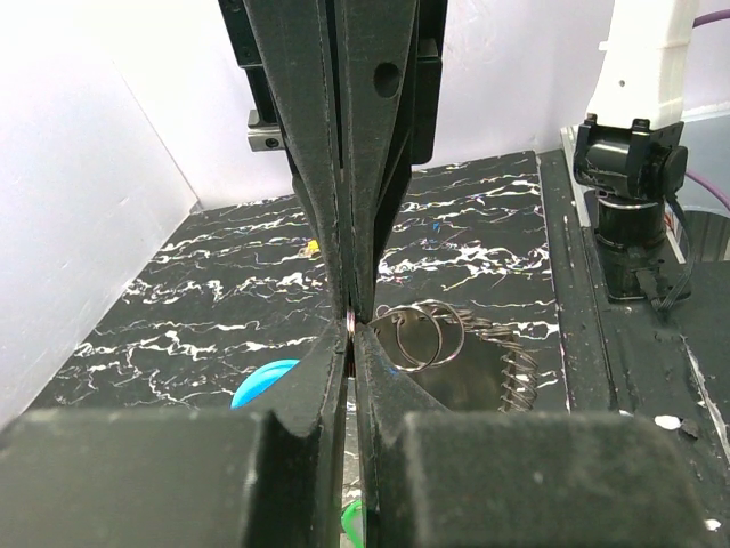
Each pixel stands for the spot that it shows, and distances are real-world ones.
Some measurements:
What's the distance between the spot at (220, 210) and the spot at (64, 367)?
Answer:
0.407 m.
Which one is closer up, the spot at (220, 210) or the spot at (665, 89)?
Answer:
The spot at (665, 89).
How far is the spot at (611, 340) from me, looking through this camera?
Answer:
0.419 m.
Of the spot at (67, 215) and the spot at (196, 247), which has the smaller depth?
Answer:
The spot at (67, 215).
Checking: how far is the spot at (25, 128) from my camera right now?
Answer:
0.669 m.
